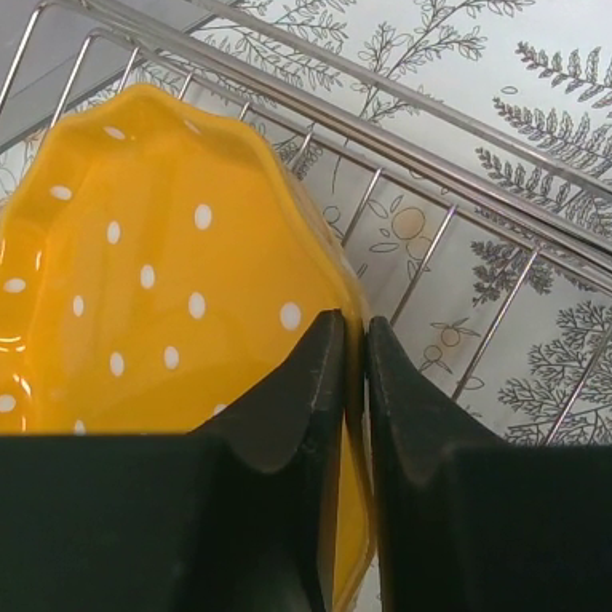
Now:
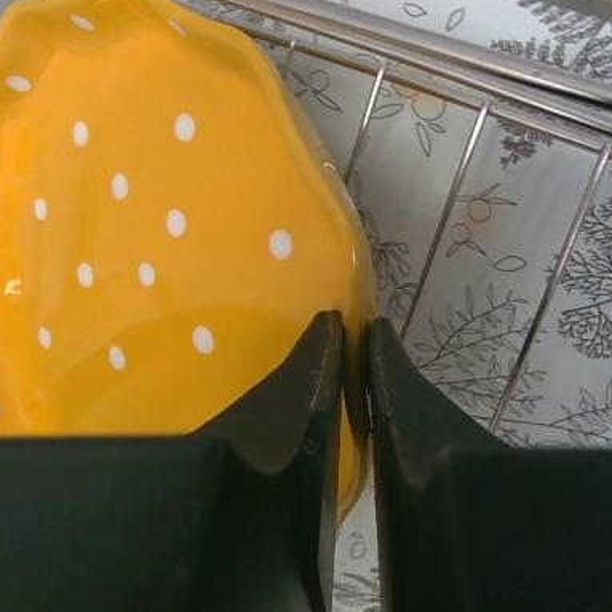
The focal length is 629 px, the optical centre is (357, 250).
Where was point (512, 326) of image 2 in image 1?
hidden
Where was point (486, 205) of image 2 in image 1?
[456, 333]
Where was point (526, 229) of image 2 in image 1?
[486, 356]
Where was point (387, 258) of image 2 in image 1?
hidden
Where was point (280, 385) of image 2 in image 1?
on the gripper
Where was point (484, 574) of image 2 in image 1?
on the gripper
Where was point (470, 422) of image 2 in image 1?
on the gripper
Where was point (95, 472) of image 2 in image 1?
on the gripper
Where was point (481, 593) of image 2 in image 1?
on the gripper
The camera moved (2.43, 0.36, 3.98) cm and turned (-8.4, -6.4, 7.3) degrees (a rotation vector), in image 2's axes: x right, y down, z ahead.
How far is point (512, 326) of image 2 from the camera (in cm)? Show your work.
Match in image 1: hidden, so can't triangulate
Depth by eye ≈ 18.4 cm
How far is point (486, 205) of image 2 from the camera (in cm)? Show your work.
Match in image 1: (456, 333)
Lens distortion: small
Corrected for the turn = (456, 333) rotated by (8.4, 6.4, -7.3) degrees = (533, 223)
Disparity in x = 533 - 486 = 47 px
Pixels from centre = 533 - 357 = 176 px
Depth = (focal length × move right - pixels from centre × move ahead) / disparity = (629 × 2.43 - 176 × 3.98) / 47 = (1528.47 - 700.48) / 47 = 827.99 / 47 = 17.6 cm
